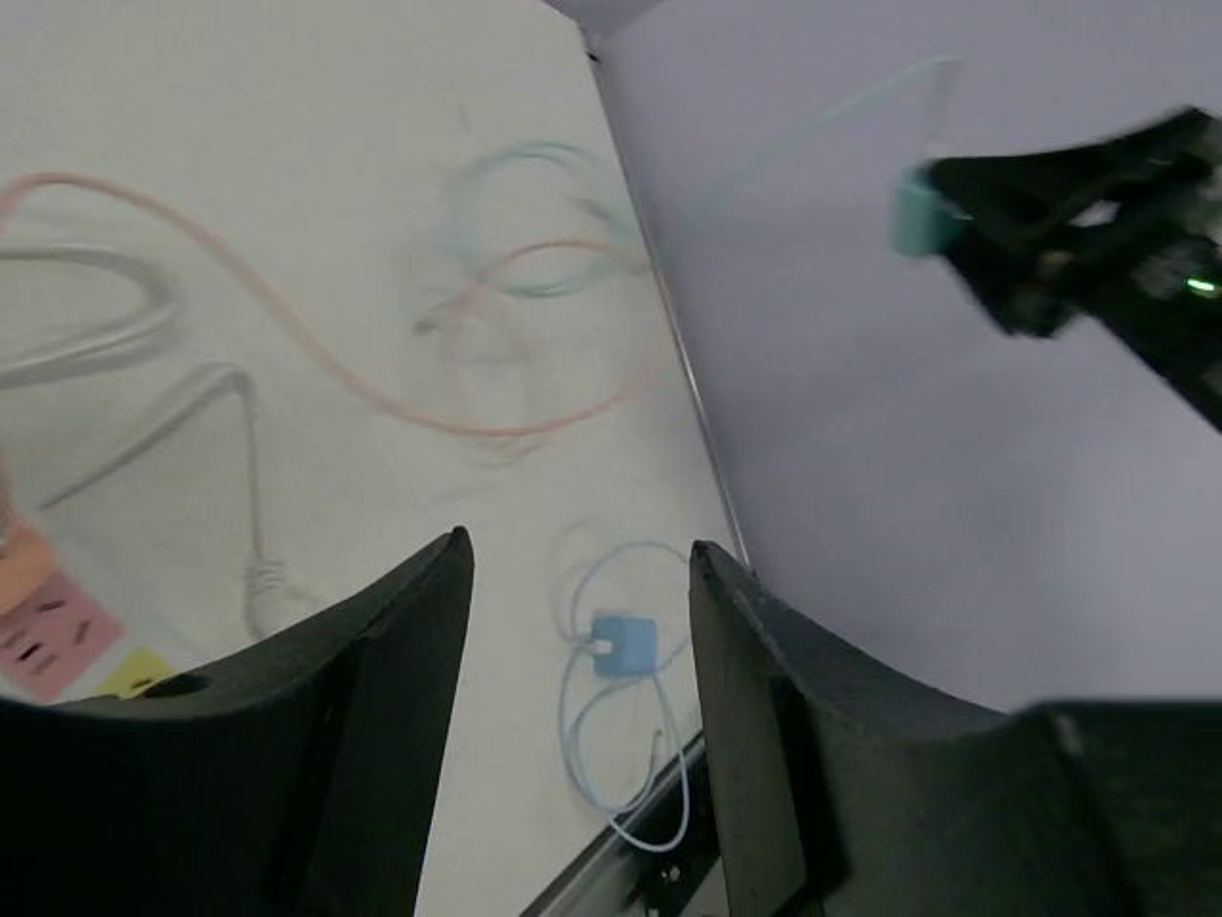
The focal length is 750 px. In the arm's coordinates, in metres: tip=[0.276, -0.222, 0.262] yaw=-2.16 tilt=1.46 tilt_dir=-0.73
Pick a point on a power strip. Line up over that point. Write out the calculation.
Power strip: at (79, 640)
Where the gripper would land: (66, 695)
Offset right in the image ≈ -0.013 m
Offset up in the image ≈ 0.013 m
Image right, in the arm's axes = (cos(yaw), sin(yaw)) = (cos(-2.16), sin(-2.16)) = (-0.556, -0.831)
Image up, in the arm's axes = (-sin(yaw), cos(yaw)) = (0.831, -0.556)
Move = offset right × image right + offset up × image up = -0.013 × (-0.556, -0.831) + 0.013 × (0.831, -0.556) = (0.018, 0.004) m
Target = tip + move = (0.276, -0.222) + (0.018, 0.004) = (0.294, -0.218) m
Length of the move = √(0.018² + 0.004²) = 0.018 m
Lined up before moving (within 0.02 m)? 0.018 < 0.02, so yes
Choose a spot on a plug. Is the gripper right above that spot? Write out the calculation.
Plug: at (625, 639)
Where the gripper would land: (66, 695)
Offset right in the image ≈ 0.324 m
Offset up in the image ≈ 0.096 m
Image right, in the arm's axes = (cos(yaw), sin(yaw)) = (cos(-2.16), sin(-2.16)) = (-0.556, -0.831)
Image up, in the arm's axes = (-sin(yaw), cos(yaw)) = (0.831, -0.556)
Move = offset right × image right + offset up × image up = 0.324 × (-0.556, -0.831) + 0.096 × (0.831, -0.556) = (-0.100, -0.323) m
Target = tip + move = (0.276, -0.222) + (-0.100, -0.323) = (0.176, -0.545) m
Length of the move = √((-0.100)² + (-0.323)²) = 0.338 m
Lined up (within 0.02 m)? 0.338 ≥ 0.02, so no
